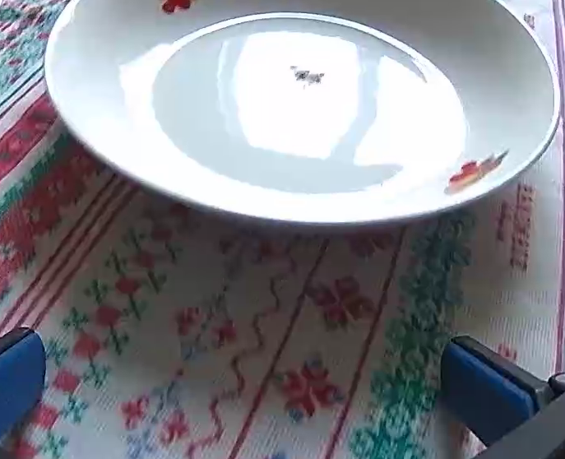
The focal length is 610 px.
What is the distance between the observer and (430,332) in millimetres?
163

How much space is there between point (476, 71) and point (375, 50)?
45 mm

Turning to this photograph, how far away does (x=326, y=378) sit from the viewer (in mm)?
153

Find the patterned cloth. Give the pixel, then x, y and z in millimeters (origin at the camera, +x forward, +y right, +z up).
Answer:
[232,333], at (160, -13, -27)

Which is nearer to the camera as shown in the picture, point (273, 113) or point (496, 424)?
point (496, 424)

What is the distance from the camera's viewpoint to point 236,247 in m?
0.180

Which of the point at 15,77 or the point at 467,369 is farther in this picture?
the point at 15,77

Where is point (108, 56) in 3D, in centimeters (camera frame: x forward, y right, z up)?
(21.1, -6.3, 6.3)

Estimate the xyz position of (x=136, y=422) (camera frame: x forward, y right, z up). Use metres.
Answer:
(0.140, -0.035, -0.047)

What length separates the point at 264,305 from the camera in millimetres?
167

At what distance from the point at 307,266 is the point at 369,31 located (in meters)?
0.128

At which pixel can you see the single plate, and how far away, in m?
[303, 77], 0.236 m

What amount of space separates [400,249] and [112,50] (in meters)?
0.126

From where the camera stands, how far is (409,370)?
156mm

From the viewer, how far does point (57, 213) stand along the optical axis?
182 millimetres

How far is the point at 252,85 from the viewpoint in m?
0.231

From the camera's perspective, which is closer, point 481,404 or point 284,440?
point 481,404

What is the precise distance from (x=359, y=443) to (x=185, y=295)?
0.204 feet

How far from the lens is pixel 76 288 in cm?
16.5
